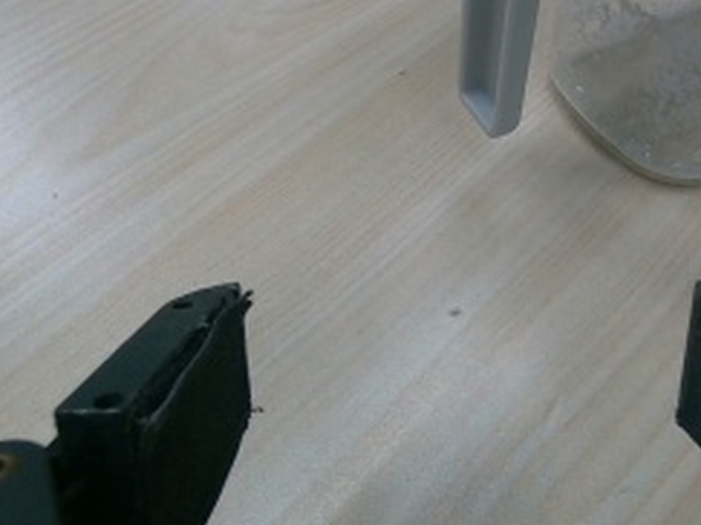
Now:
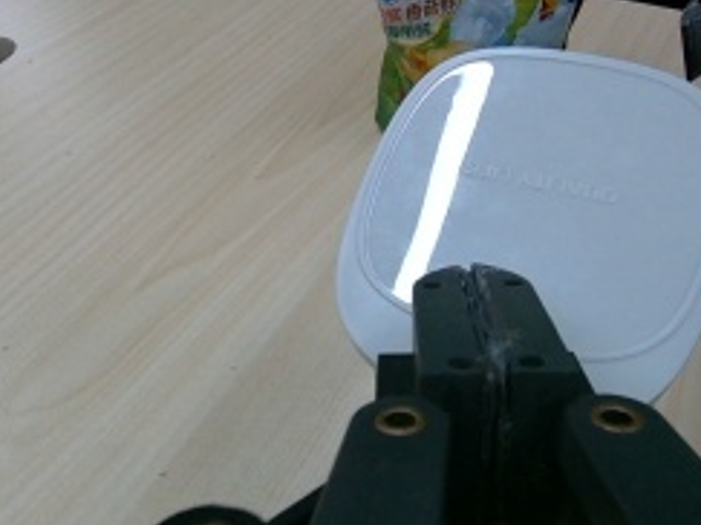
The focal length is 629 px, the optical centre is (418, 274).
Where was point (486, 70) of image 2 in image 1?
out of view
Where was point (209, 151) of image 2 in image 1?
out of view
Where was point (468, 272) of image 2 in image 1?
moved
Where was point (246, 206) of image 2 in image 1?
out of view
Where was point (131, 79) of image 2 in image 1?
out of view
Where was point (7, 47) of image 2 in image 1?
out of view
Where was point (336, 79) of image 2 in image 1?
out of view
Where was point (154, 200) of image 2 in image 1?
out of view
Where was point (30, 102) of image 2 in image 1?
out of view
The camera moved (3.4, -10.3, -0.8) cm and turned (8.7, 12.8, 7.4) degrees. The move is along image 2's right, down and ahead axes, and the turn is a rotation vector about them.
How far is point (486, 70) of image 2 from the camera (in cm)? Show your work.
Same point in image 1: out of view, so can't triangulate
Depth by eye ≈ 15.6 cm
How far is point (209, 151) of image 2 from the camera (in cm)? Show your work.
Same point in image 1: out of view, so can't triangulate
Depth by eye ≈ 34.3 cm
